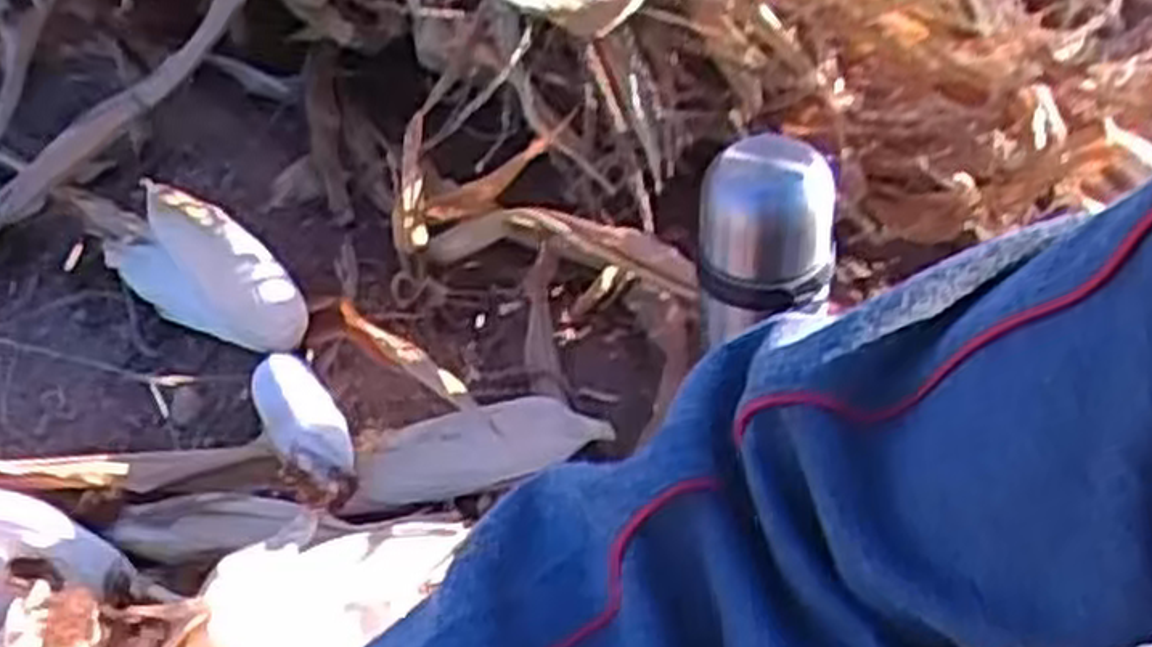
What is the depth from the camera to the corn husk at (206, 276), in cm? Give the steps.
Edges: (113, 241), (291, 351)
Real span parallel to the image plane ≈ 18.4 cm
Span in pixels = √((291 - 113)² + (351 - 241)²) = 209 px
Focal length ≈ 1250 px
Distance = focal length × real span / span in pixels = 1250 × 18.4 / 209 = 110.0 cm
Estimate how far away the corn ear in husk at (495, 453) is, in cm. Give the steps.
Edges: (348, 501), (614, 433)
Real span parallel to the image plane ≈ 21.3 cm
Span in pixels = √((614 - 348)² + (501 - 433)²) = 275 px
Distance = focal length × real span / span in pixels = 1250 × 21.3 / 275 = 96.8 cm
